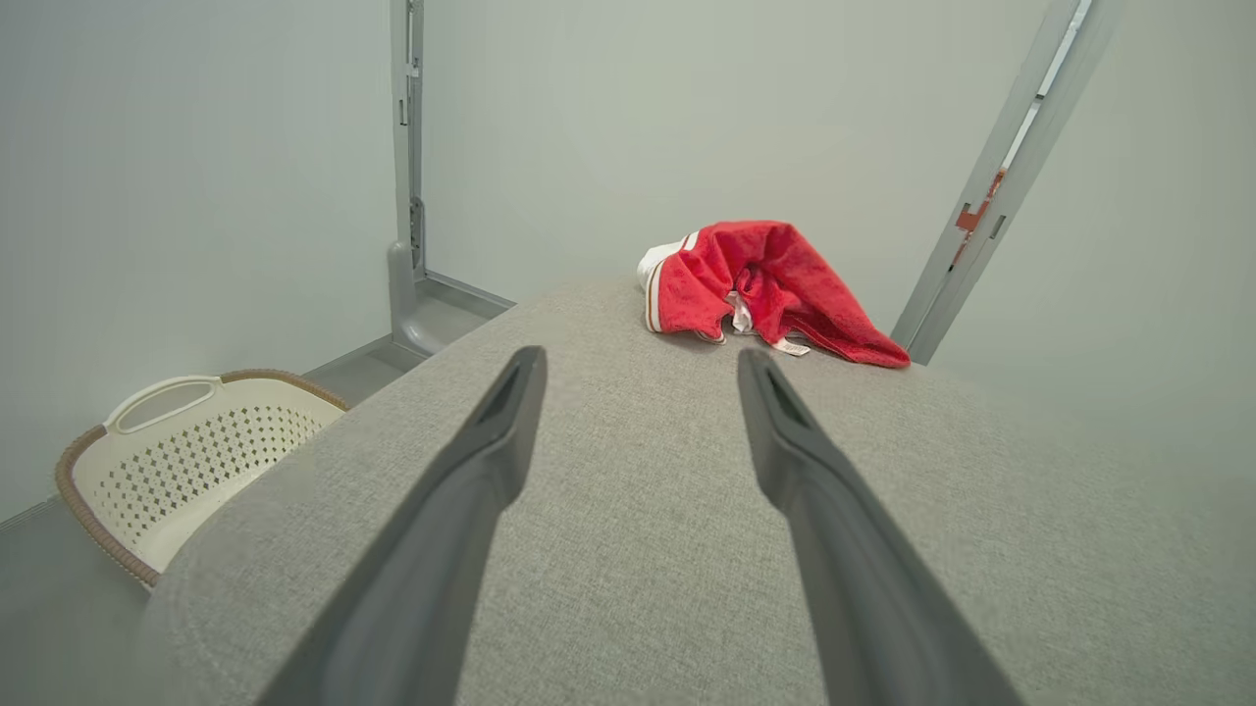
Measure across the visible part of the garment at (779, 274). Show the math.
True size ≈ 10.9 cm
Opposite edges: (769, 344), (788, 224)
Size in pixels = sqrt((788 - 769)^2 + (344 - 224)^2) = 121 px
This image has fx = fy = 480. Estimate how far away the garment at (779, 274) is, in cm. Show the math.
Depth = focal length * true size / size in pixels = 480 * 10.9 / 121 = 43.2 cm
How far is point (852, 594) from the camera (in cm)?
5.8
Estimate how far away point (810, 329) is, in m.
0.453
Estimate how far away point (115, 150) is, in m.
0.420
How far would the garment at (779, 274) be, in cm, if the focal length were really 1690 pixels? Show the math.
Depth = focal length * true size / size in pixels = 1690 * 10.9 / 121 = 152.2 cm
